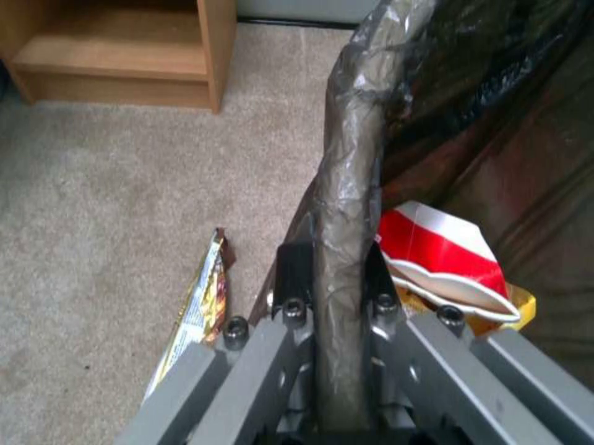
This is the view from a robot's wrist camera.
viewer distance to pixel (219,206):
50.8 centimeters.
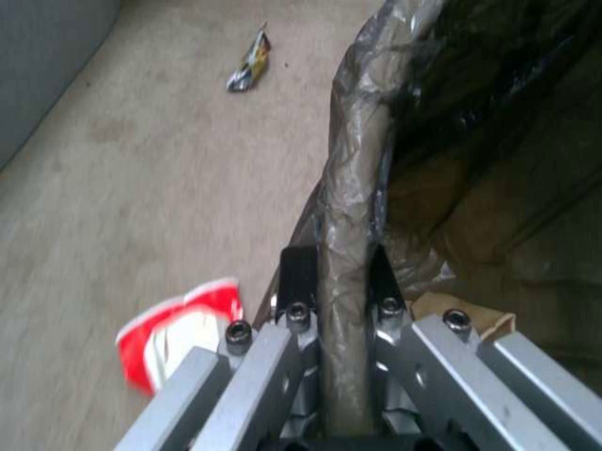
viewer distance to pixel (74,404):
36.9 centimeters.
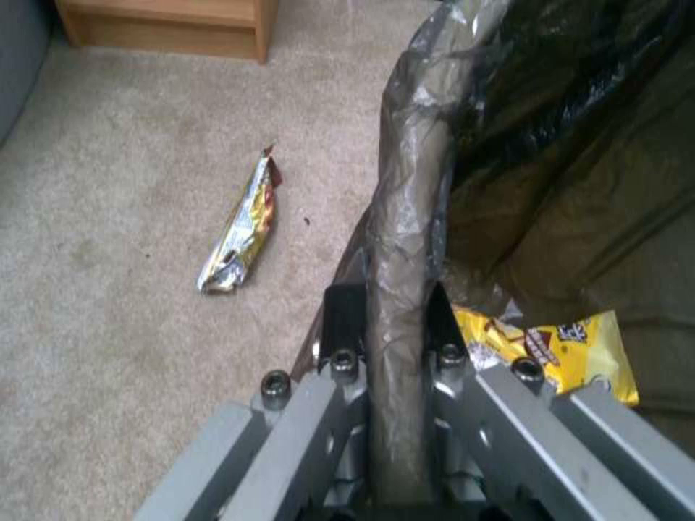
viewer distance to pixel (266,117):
65.5 centimeters.
